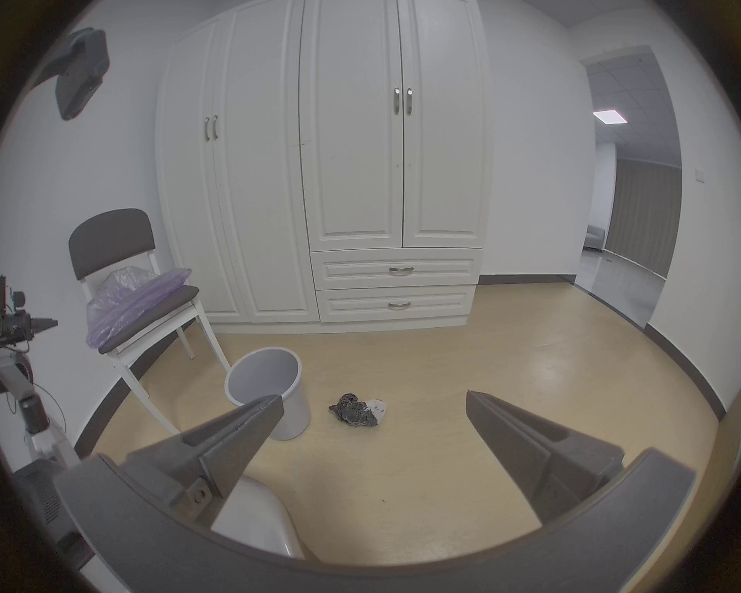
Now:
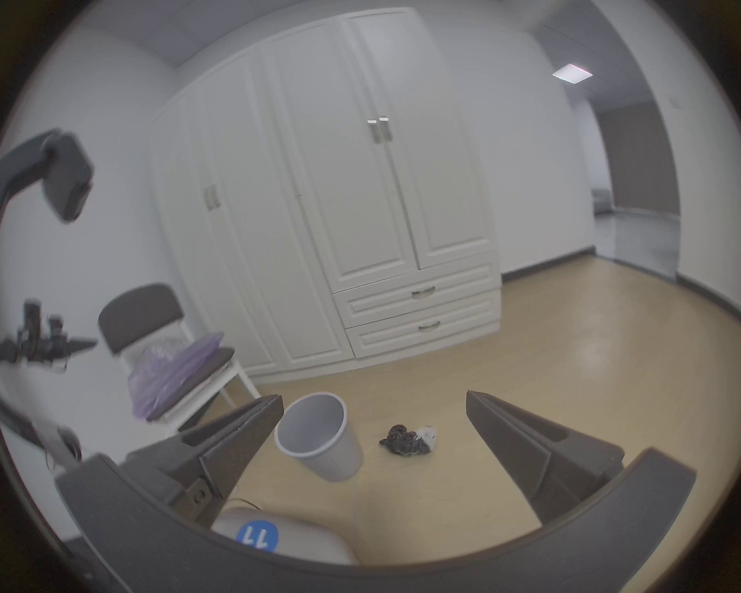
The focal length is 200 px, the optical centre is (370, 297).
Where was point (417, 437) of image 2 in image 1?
[366, 408]
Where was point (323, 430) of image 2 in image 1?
[275, 386]
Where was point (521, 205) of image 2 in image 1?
[516, 216]
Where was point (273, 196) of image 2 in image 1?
[274, 139]
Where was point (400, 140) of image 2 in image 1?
[418, 117]
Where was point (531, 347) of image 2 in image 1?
[491, 348]
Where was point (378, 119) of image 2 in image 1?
[402, 90]
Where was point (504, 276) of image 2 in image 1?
[482, 277]
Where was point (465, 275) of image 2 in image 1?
[445, 264]
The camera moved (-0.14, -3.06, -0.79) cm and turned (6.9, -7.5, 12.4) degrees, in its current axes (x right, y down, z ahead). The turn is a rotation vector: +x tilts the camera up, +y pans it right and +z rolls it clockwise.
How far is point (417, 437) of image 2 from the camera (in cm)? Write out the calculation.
Same point in image 1: (366, 408)
Lens distortion: too large to triangulate
Depth ~ 53.0 cm
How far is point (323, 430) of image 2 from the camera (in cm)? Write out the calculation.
Same point in image 1: (275, 386)
Lens distortion: too large to triangulate
Depth ~ 63.1 cm
